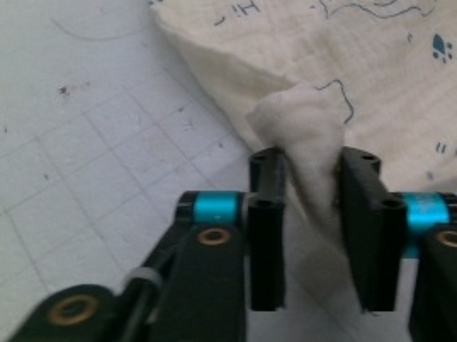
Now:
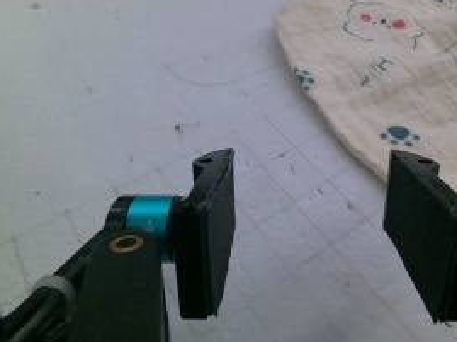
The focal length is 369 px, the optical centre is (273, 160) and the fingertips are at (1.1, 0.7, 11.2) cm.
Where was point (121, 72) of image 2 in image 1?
[3, 34]
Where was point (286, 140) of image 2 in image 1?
[186, 92]
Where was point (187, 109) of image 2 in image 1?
[77, 69]
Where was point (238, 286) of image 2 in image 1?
[116, 259]
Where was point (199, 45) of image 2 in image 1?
out of view
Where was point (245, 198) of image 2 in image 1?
[134, 160]
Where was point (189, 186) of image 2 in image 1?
[71, 153]
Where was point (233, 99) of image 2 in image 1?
[131, 53]
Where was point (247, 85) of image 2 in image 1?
[147, 36]
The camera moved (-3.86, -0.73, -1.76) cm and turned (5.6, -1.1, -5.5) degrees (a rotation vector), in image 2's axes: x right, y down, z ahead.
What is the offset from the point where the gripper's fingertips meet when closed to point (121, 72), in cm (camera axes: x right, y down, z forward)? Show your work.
Match in image 1: (3, 34)
Lens distortion: small
With the camera's turn undone = (3, 34) rotated by (-5.6, 1.1, 5.5) degrees = (33, 51)
Parallax in x = 33 - 121 = -88 px
Pixels from centre = 33 - 273 = -240 px
Depth = (focal length · move right - pixels from centre · move ahead) / parallax = (369 · (-3.86) - (-240) · (-1.76)) / (-88) = (-1424.34 - 422.4) / (-88) = -1846.74 / (-88) = 21.0 cm
Right of the camera = (x - centre x) · depth / focal length = (121 - 273) · 21.0 / 369 = -8.7 cm
Down from the camera = (y - centre y) · depth / focal length = (72 - 160) · 21.0 / 369 = -5.0 cm
Offset = (right, down, depth) - fingertips = (-8.7, -5.0, 21.0) - (1.1, 0.7, 11.2) = (-9.8, -5.7, 9.8) cm
Between the fingers? no
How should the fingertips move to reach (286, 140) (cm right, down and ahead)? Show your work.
Match in image 1: (186, 92)
Lens distortion: small
With the camera's turn undone = (186, 92) rotated by (-5.6, 1.1, 5.5) degrees = (200, 121)
Parallax in x = 200 - 286 = -86 px
Pixels from centre = 200 - 273 = -73 px
Depth = (focal length · move right - pixels from centre · move ahead) / parallax = (369 · (-3.86) - (-73) · (-1.76)) / (-86) = (-1424.34 - 128.48) / (-86) = -1552.82 / (-86) = 18.1 cm
Right of the camera = (x - centre x) · depth / focal length = (286 - 273) · 18.1 / 369 = 0.6 cm
Down from the camera = (y - centre y) · depth / focal length = (140 - 160) · 18.1 / 369 = -1.0 cm
Offset = (right, down, depth) - fingertips = (0.6, -1.0, 18.1) - (1.1, 0.7, 11.2) = (-0.5, -1.7, 6.9) cm
Between the fingers? no
